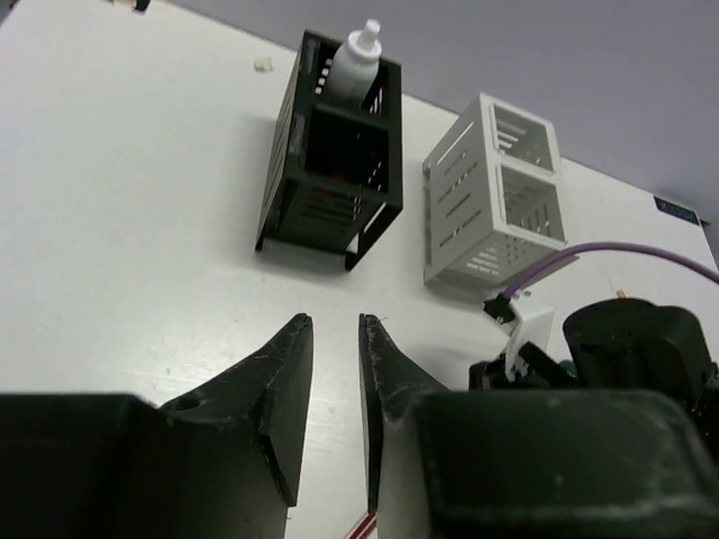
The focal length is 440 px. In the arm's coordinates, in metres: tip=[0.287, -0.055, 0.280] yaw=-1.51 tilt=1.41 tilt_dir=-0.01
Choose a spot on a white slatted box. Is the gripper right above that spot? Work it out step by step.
White slatted box: pixel (498, 213)
Spot straight below the gripper: (219, 438)
Offset right in the image ≈ 0.212 m
Offset up in the image ≈ 0.200 m
Image right, in the arm's axes = (cos(yaw), sin(yaw)) = (cos(-1.51), sin(-1.51)) = (0.061, -0.998)
Image up, in the arm's axes = (-sin(yaw), cos(yaw)) = (0.998, 0.061)
Move = offset right * image right + offset up * image up = 0.212 * (0.061, -0.998) + 0.200 * (0.998, 0.061) = (0.213, -0.199) m
New position = tip + move = (0.287, -0.055) + (0.213, -0.199) = (0.500, -0.254) m
Length of the move = sqrt(0.213^2 + (-0.199)^2) = 0.291 m
Lined up (within 0.02 m)? 0.291 >= 0.02, so no
